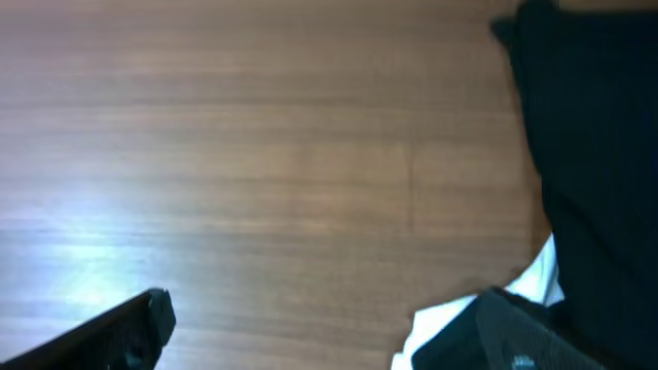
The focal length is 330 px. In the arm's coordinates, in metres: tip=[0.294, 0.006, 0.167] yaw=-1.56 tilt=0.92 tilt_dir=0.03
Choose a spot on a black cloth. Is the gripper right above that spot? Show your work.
Black cloth: pixel (583, 56)
Spot straight below the gripper: (332, 341)
Gap right in the image ≈ 0.283 m
Gap up in the image ≈ 0.292 m
Image right, in the arm's axes = (cos(yaw), sin(yaw)) = (cos(-1.56), sin(-1.56)) = (0.011, -1.000)
Image up, in the arm's axes = (-sin(yaw), cos(yaw)) = (1.000, 0.011)
Move = gap right × image right + gap up × image up = 0.283 × (0.011, -1.000) + 0.292 × (1.000, 0.011) = (0.295, -0.280) m
Target = tip + move = (0.294, 0.006) + (0.295, -0.280) = (0.589, -0.274) m
Distance to move = √(0.295² + (-0.280)²) = 0.407 m
Lined up (within 0.02 m)? 0.407 ≥ 0.02, so no
